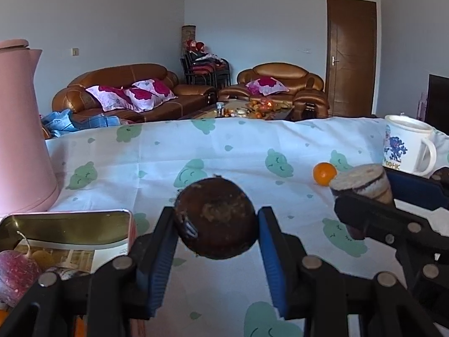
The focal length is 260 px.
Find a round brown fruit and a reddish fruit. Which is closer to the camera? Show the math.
Round brown fruit: pixel (216, 220), depth ≈ 10.3 cm
Reddish fruit: pixel (14, 272), depth ≈ 13.2 cm
Compare the depths: 10.3 < 13.2
Closer to the camera: round brown fruit
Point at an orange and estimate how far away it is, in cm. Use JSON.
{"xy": [323, 171], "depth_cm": 35.1}
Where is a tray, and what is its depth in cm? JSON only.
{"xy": [102, 232], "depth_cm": 22.8}
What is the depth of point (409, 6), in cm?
218.2
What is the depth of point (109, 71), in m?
2.734
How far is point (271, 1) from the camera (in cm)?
382.6
